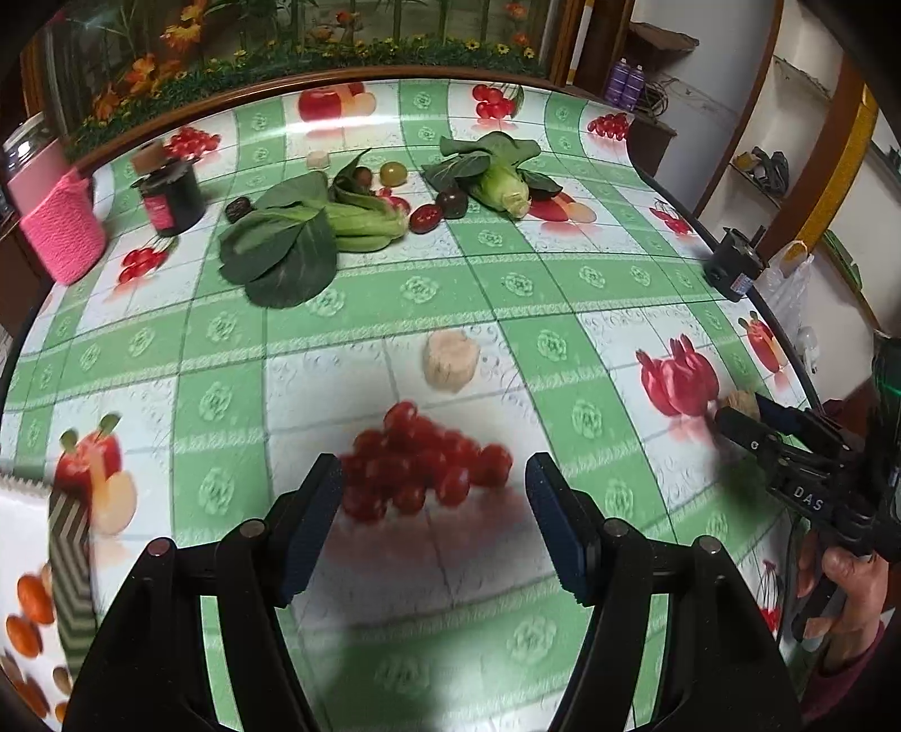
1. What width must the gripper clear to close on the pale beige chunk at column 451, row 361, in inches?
1.1 inches
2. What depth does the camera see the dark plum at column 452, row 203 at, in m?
0.251 meters
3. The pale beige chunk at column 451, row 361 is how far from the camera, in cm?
16.7 centimeters
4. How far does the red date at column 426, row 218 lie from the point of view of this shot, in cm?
23.8 centimeters
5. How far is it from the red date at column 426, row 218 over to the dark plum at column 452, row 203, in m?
0.031 meters
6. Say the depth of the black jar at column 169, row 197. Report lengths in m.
0.206 meters
